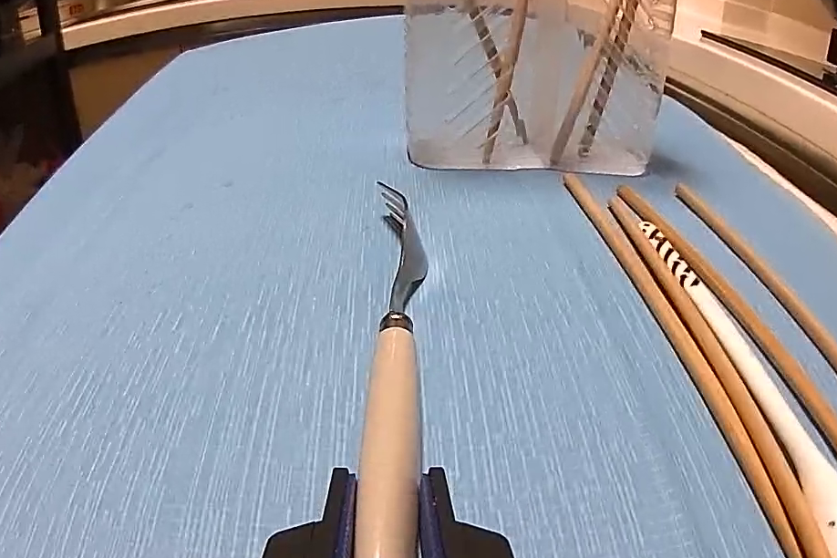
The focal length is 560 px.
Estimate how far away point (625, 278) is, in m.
0.207
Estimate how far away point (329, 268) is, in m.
0.212
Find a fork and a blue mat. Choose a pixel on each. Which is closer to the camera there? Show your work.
Fork: pixel (390, 445), depth ≈ 13.1 cm
Blue mat: pixel (117, 345), depth ≈ 17.8 cm
Comparison: 13.1 < 17.8
Closer to the camera: fork
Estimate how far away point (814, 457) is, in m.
0.123
